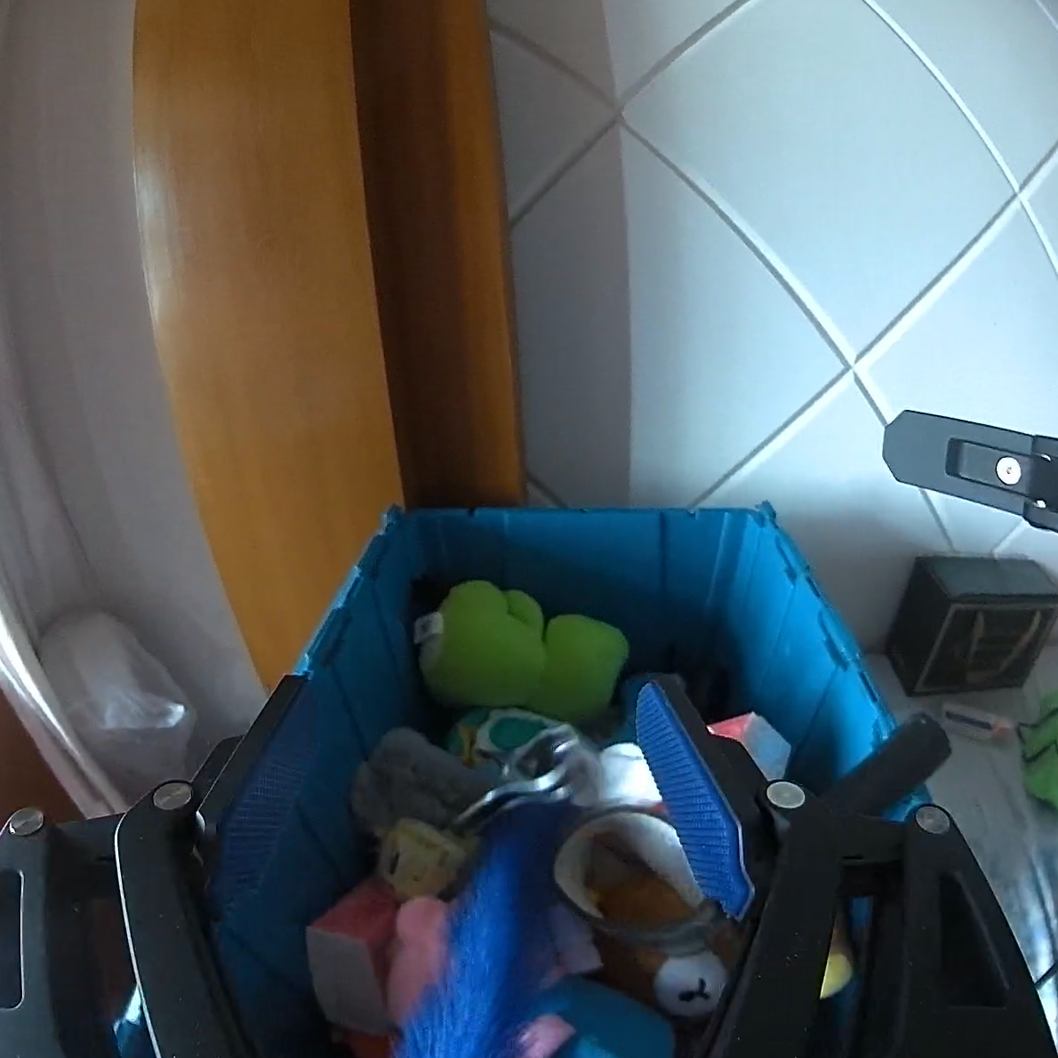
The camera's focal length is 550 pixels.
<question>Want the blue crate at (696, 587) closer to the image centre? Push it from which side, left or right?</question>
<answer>right</answer>
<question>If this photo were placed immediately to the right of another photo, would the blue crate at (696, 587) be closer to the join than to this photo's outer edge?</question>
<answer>no</answer>
